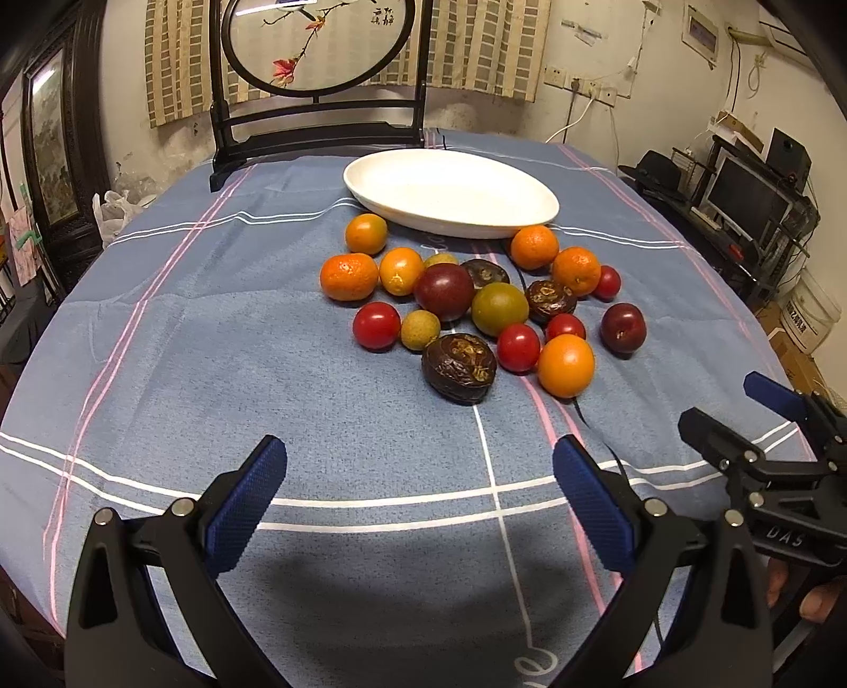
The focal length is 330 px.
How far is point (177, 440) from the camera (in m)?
0.151
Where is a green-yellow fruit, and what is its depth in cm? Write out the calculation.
Location: (422, 326)
Opposite edges: (402, 342), (435, 315)
Size in the image = √((435 - 402)² + (342 - 315)²) = 43 px
True size ≈ 2.7 cm
Distance from the camera = focal length · true size / size in the image = 330 · 2.7 / 43 = 20.7 cm
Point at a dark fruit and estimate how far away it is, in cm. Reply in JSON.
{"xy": [622, 326], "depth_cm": 20.6}
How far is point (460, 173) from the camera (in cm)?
41.4
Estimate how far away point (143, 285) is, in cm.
23.7
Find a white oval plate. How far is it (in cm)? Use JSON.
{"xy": [436, 192], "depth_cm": 37.3}
